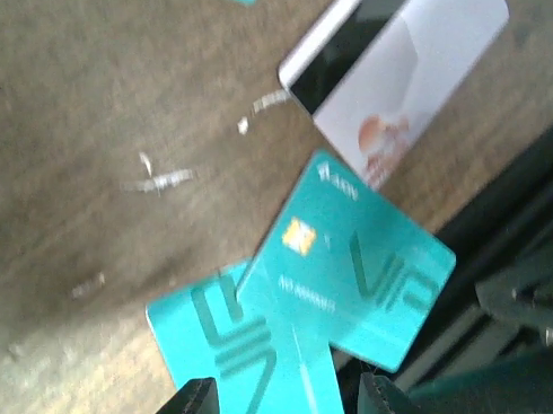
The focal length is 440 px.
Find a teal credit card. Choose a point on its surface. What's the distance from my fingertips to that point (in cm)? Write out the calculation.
Where the fingertips would meet: pixel (289, 403), depth ≈ 9.5 cm
Teal credit card: pixel (356, 274), depth ≈ 15.9 cm
Forward = object depth − fingertip depth = 15.9 − 9.5 = 6.4 cm
Right of the fingertips ≈ 2.4 cm
Down from the fingertips ≈ -2.3 cm
Distance = √(forward² + right² + down²) = √(6.4² + 2.4² + (-2.3)²) = 7.2 cm
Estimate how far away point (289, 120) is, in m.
0.131
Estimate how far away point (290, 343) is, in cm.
15.2
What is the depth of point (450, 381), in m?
0.120
